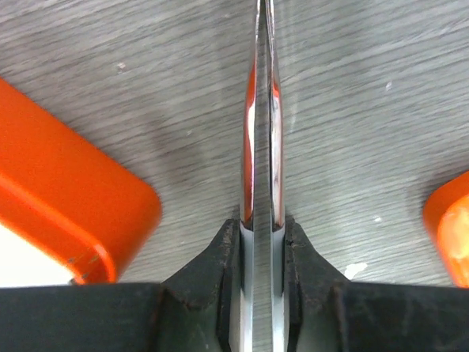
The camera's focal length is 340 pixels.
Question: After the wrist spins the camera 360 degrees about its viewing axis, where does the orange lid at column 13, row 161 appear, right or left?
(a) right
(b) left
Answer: b

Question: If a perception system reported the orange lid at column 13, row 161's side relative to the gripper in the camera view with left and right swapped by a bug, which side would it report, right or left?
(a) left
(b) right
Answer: b

